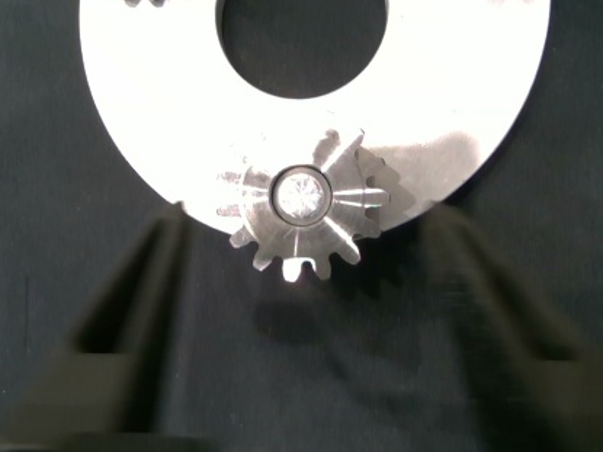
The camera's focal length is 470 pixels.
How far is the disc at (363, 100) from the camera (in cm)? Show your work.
Physical span ~ 13.4 cm
Edge pixels: (95, 100), (525, 100)
Span in pixels = 525 - 95 = 430 px
Depth = focal length * physical span / span in pixels = 470 * 13.4 / 430 = 14.6 cm
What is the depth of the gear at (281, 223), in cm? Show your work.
Physical span ~ 3.6 cm
Edge pixels: (234, 245), (369, 185)
Span in pixels = sqrt((369 - 234)**2 + (245 - 185)**2) = 148 px
Depth = focal length * physical span / span in pixels = 470 * 3.6 / 148 = 11.4 cm
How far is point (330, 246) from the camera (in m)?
0.113
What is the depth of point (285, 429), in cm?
15.8
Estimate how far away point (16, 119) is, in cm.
16.0
